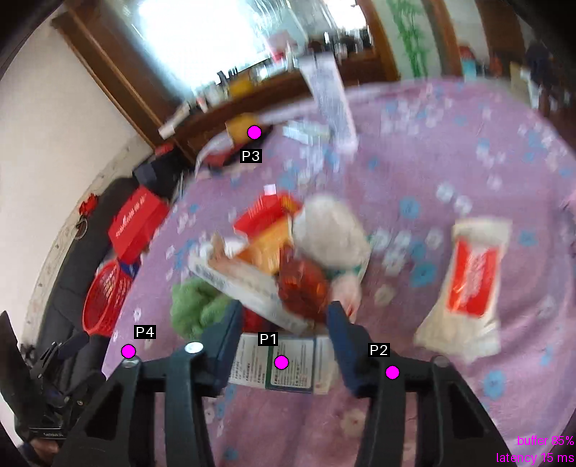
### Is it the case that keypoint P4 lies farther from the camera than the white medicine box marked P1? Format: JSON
{"answer": true}

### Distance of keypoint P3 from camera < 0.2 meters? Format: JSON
{"answer": false}

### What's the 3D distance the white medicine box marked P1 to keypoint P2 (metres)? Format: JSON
{"answer_m": 0.072}

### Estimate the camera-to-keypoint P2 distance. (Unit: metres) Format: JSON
{"answer_m": 0.060}

